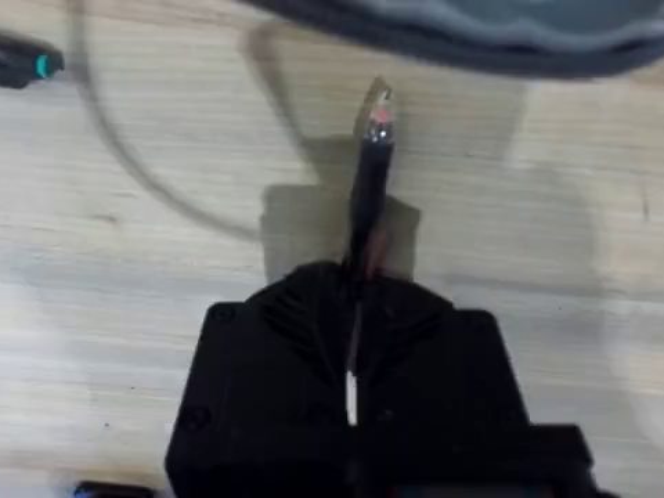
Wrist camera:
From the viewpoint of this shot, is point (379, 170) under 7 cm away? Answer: no
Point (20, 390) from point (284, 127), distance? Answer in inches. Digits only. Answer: 8.1
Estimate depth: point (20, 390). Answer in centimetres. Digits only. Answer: 26.4
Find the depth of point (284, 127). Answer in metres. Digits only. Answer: 0.170
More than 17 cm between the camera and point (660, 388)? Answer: yes
